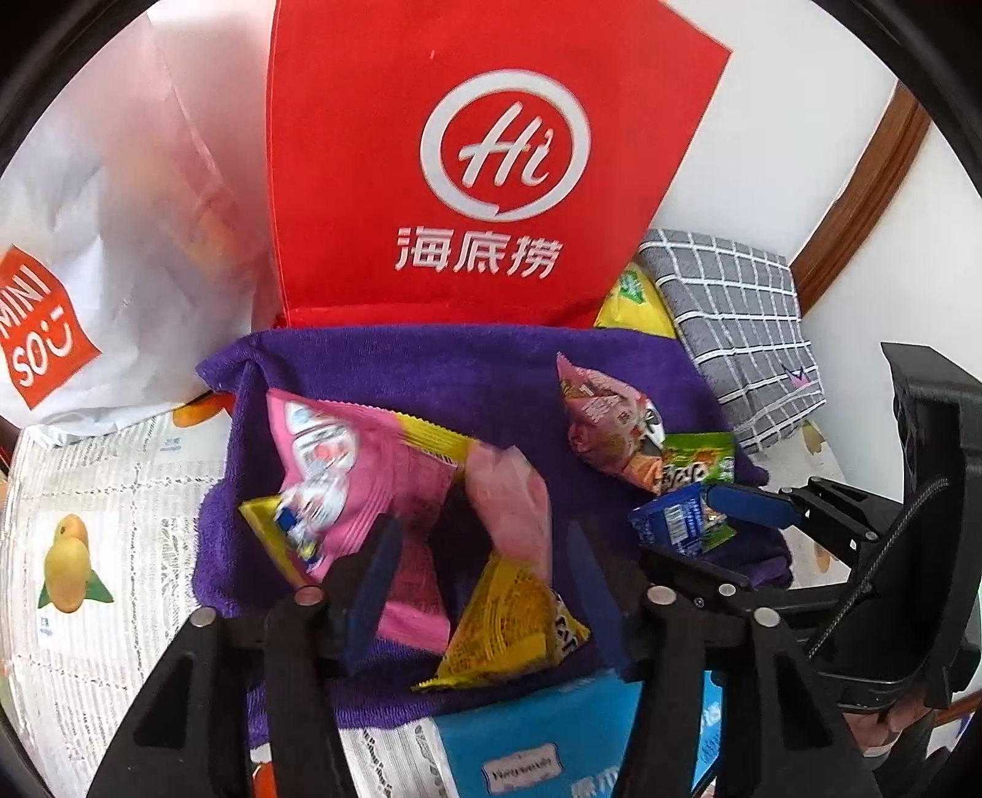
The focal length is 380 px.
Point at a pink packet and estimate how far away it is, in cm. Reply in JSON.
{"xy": [506, 491], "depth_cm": 16.1}
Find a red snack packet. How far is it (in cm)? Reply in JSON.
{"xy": [615, 425], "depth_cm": 19.9}
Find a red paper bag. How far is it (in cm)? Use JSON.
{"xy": [468, 162], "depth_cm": 14.6}
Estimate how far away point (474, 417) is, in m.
0.234
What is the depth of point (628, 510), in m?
0.222
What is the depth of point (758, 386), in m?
0.303
